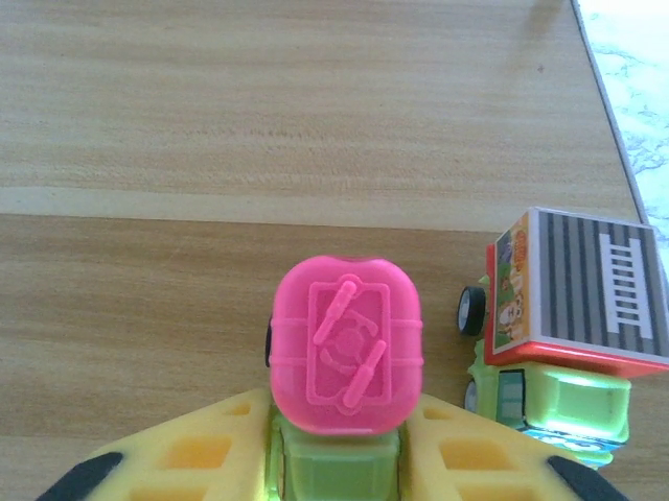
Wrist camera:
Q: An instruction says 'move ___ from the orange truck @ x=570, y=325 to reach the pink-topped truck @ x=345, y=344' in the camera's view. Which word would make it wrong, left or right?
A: right
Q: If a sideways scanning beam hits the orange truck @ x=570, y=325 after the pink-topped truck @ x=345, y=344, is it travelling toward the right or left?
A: right
